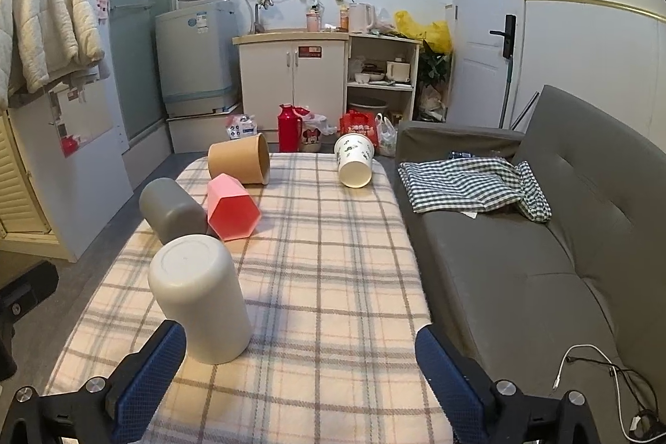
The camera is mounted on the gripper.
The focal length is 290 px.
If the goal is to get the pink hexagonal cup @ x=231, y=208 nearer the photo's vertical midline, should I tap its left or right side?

left

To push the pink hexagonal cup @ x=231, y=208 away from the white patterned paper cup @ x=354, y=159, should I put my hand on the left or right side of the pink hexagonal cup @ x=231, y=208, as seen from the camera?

right

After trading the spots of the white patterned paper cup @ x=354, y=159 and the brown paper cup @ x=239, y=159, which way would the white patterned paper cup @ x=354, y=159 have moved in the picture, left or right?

left

